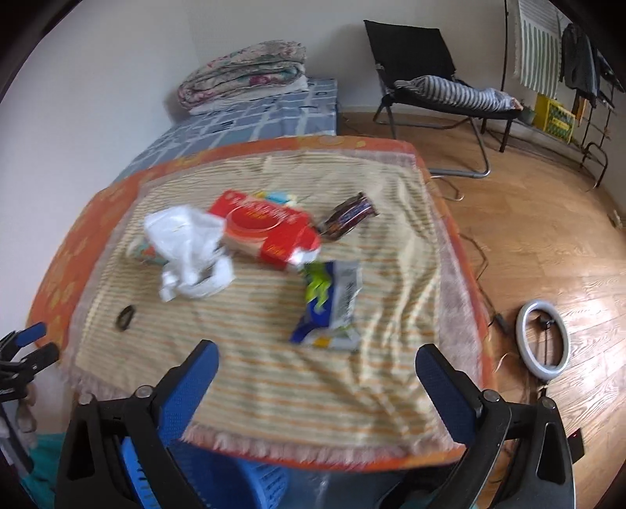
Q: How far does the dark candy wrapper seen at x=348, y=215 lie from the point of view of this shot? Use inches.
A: 12.3 in.
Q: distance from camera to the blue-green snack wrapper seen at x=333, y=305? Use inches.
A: 9.6 in.
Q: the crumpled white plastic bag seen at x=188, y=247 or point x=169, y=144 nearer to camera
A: The crumpled white plastic bag seen at x=188, y=247.
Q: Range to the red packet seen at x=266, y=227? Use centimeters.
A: 29.7 cm.
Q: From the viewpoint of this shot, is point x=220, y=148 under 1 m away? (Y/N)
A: Y.
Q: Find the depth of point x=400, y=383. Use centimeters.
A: 20.7 cm.
